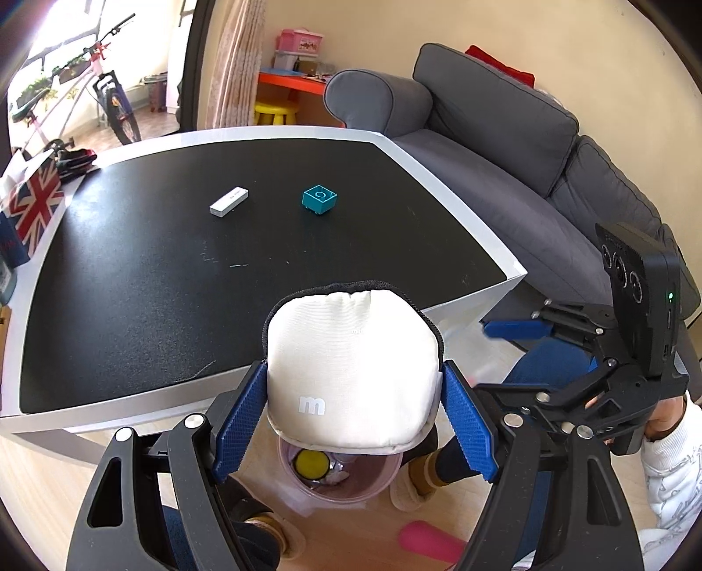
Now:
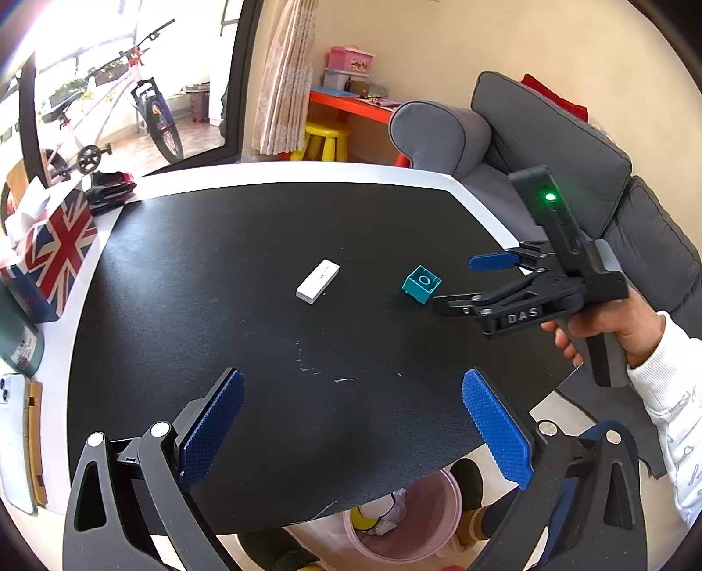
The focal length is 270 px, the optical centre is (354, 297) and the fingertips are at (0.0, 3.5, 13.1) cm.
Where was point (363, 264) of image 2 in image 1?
[272, 190]
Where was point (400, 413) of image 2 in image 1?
[283, 289]
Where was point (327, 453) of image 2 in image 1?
[213, 320]
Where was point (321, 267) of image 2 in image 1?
[233, 191]
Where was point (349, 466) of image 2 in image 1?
[230, 333]
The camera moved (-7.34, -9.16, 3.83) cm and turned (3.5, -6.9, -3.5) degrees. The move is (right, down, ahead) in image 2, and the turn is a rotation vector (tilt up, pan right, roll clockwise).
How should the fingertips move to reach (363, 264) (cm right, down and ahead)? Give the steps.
In image 1: (272, 190)
Lens distortion: too large to triangulate
Estimated depth ≈ 32.0 cm
Right of the camera = (x − centre x) × depth ÷ focal length = (363 − 354) × 32.0 ÷ 270 = 1.1 cm
Down from the camera = (y − centre y) × depth ÷ focal length = (264 − 297) × 32.0 ÷ 270 = -3.9 cm
Offset = (right, down, depth) − fingertips = (1.1, -3.9, 32.0) − (0.0, 3.5, 13.1) = (1.1, -7.4, 18.9) cm
Would the fingertips close on that exact spot? no
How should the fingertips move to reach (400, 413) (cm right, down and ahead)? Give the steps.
In image 1: (283, 289)
Lens distortion: too large to triangulate
Estimated depth ≈ 21.2 cm
Right of the camera ≈ 3.9 cm
Down from the camera ≈ 9.8 cm
Offset = (right, down, depth) − fingertips = (3.9, 9.8, 21.2) − (0.0, 3.5, 13.1) = (3.9, 6.3, 8.1) cm
Would the fingertips close on that exact spot? no
